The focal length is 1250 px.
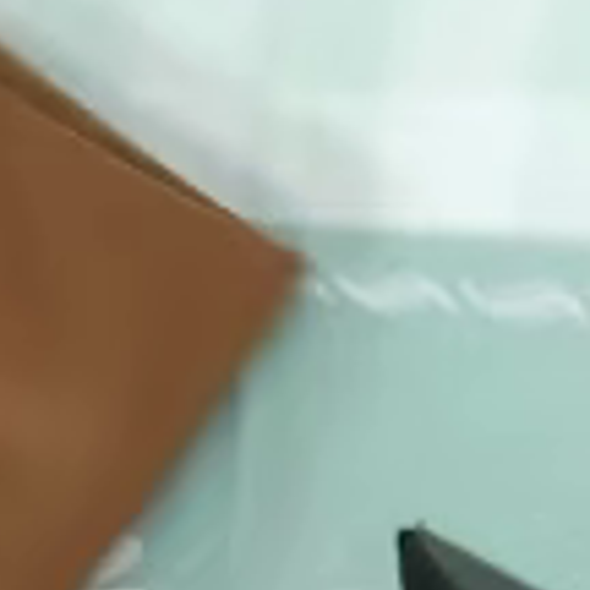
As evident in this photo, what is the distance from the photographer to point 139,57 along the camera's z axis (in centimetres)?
38.1

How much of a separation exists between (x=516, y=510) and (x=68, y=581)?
0.139 m

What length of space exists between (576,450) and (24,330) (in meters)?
0.165

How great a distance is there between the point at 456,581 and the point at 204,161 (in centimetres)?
22.5

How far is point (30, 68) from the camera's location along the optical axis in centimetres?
38.9

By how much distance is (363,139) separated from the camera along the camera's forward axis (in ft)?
1.203

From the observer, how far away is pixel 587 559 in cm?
36.1

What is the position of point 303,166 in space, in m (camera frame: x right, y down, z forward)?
(0.002, -0.038, 0.372)

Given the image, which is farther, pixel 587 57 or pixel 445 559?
pixel 587 57

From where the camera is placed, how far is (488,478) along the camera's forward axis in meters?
0.366

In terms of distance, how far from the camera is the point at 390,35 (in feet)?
1.190

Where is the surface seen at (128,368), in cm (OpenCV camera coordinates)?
(-5.1, 2.3, 37.9)

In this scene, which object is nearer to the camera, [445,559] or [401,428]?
[445,559]

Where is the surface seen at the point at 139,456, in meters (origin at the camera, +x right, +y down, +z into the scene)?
(-0.048, 0.050, 0.383)

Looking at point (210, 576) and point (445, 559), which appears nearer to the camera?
point (445, 559)

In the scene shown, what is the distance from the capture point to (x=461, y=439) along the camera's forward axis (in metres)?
0.367

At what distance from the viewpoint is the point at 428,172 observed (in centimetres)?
36.3

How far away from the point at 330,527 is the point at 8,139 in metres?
0.154

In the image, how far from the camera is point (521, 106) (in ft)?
1.167

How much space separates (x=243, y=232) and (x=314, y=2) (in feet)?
0.227

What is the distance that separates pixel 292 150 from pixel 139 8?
65mm
